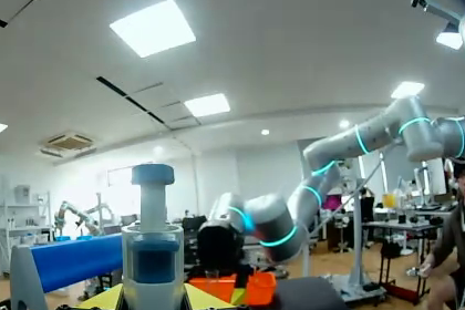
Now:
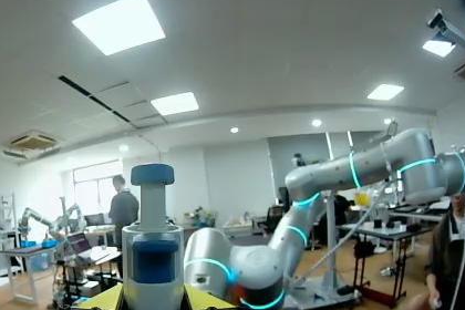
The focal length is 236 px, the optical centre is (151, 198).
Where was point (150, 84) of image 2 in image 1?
[183, 86]
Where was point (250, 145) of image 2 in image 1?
[281, 148]
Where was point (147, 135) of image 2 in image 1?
[181, 137]
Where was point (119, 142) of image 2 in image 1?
[153, 143]
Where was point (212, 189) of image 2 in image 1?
[244, 193]
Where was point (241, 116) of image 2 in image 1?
[271, 118]
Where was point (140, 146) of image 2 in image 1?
[173, 148]
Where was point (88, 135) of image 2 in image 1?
[123, 136]
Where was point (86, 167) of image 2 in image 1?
[122, 169]
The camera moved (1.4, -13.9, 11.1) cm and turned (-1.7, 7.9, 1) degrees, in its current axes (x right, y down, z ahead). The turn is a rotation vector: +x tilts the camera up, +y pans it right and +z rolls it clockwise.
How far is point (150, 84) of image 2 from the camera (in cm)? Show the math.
In image 1: (183, 86)
Lens distortion: too large to triangulate
Depth ≈ 262.5 cm
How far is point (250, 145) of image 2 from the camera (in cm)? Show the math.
In image 1: (281, 148)
Lens distortion: too large to triangulate
Depth ≈ 509.6 cm
